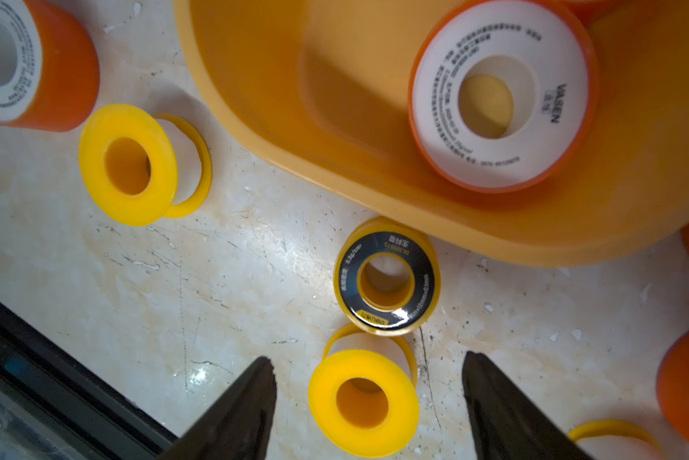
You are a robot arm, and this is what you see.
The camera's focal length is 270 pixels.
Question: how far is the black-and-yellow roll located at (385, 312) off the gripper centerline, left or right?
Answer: right by 0.7 centimetres

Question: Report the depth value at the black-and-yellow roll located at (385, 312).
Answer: 13.6 centimetres

